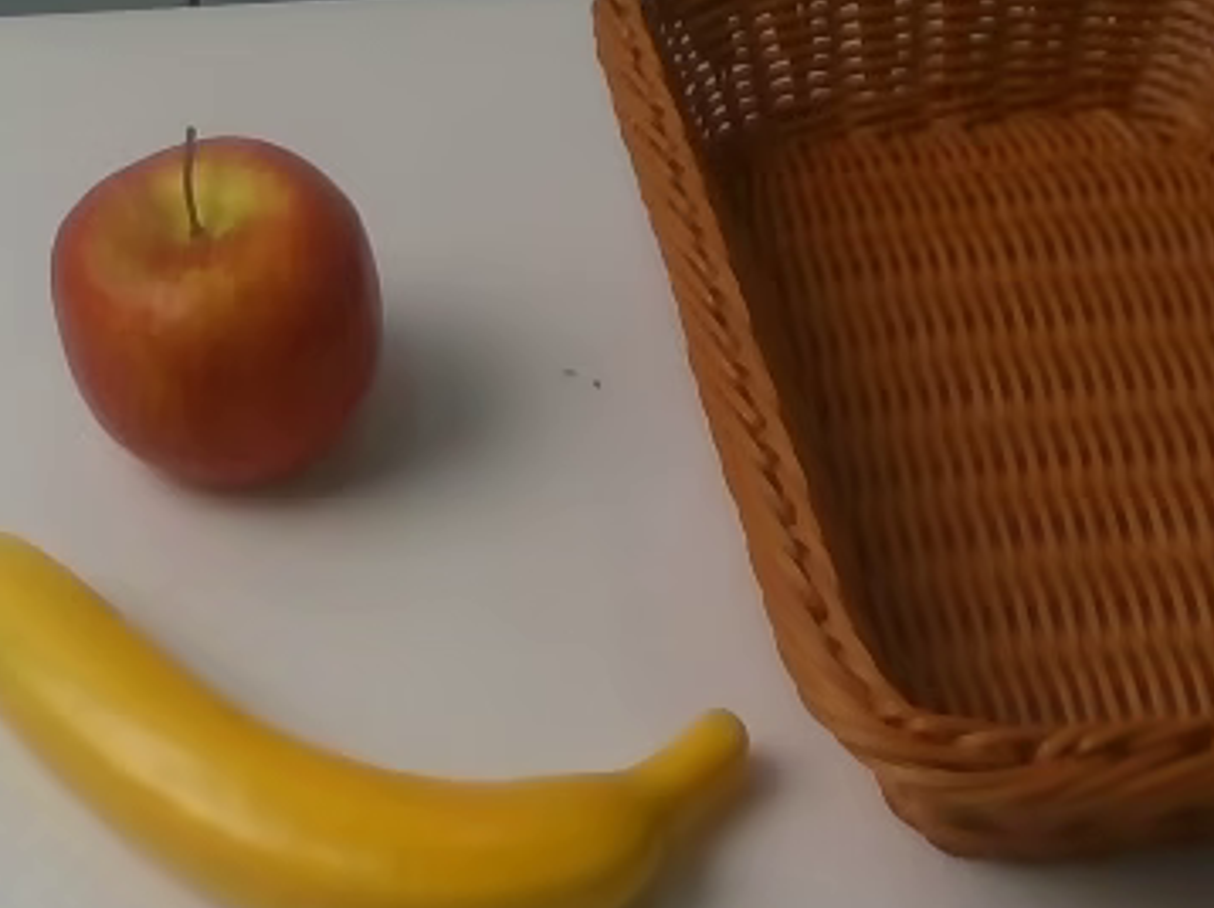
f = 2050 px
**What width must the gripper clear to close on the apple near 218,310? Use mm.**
about 77mm

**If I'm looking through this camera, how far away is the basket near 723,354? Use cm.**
about 45.3cm

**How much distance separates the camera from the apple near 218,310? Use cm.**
about 46.7cm

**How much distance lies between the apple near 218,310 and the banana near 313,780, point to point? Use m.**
about 0.116m

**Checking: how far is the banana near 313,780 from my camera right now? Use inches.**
about 16.7in

